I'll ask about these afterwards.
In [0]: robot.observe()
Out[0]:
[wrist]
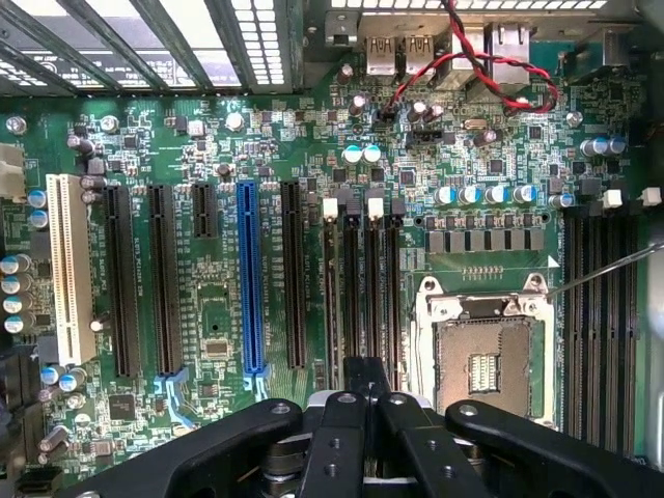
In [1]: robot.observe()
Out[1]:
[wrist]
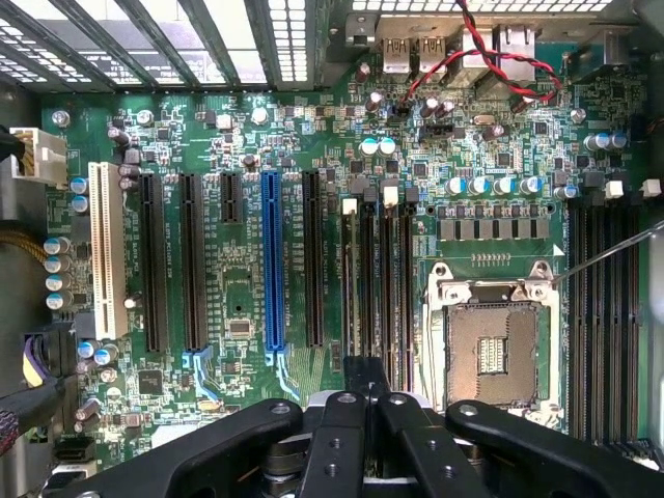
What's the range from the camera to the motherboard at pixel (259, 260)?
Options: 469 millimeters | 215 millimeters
215 millimeters

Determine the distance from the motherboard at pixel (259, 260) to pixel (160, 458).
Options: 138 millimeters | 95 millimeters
138 millimeters

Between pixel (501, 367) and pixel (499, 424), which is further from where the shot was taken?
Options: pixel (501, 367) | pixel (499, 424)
pixel (501, 367)

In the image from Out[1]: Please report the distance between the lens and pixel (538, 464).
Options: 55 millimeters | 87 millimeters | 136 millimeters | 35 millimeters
87 millimeters

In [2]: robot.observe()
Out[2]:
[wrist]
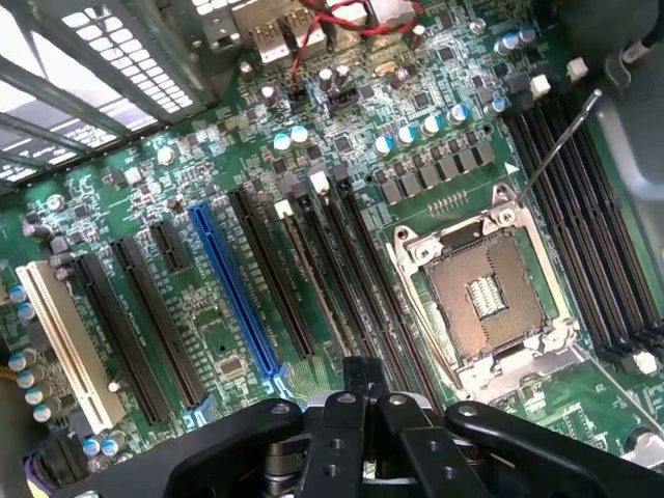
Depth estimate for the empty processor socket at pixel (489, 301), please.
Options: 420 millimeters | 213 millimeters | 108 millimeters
213 millimeters

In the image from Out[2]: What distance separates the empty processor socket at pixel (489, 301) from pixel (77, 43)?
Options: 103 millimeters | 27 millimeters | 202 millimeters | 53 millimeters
202 millimeters

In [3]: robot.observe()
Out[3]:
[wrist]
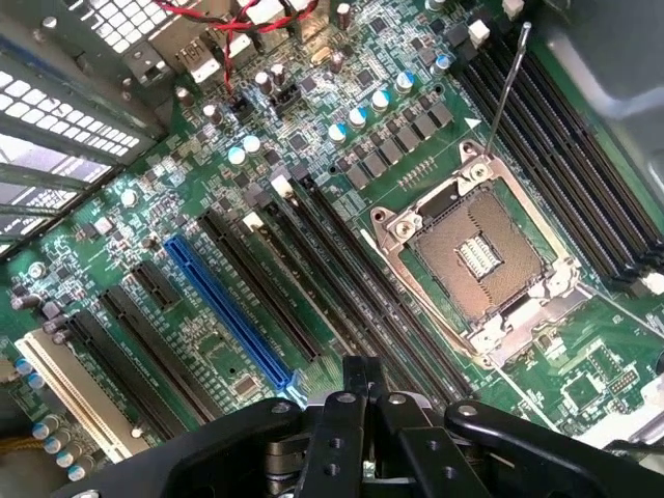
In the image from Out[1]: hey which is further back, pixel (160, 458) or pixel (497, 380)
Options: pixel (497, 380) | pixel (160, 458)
pixel (497, 380)

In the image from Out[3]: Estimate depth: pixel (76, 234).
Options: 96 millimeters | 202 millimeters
202 millimeters

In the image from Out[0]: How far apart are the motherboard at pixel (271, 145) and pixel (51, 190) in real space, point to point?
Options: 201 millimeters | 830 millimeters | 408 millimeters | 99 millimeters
99 millimeters

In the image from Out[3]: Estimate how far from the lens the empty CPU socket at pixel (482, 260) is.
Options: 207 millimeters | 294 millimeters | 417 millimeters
207 millimeters

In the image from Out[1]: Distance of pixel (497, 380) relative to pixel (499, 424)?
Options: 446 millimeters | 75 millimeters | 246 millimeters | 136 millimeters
136 millimeters

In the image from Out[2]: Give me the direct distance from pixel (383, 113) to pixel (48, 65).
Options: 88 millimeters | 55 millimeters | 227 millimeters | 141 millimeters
141 millimeters

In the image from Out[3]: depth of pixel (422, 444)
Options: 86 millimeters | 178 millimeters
86 millimeters

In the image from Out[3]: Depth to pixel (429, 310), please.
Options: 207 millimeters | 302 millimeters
207 millimeters

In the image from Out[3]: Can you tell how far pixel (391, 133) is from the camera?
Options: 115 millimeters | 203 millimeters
203 millimeters

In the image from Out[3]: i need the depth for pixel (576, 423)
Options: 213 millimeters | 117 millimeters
213 millimeters

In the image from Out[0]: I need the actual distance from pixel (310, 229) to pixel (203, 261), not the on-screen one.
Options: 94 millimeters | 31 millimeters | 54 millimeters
54 millimeters

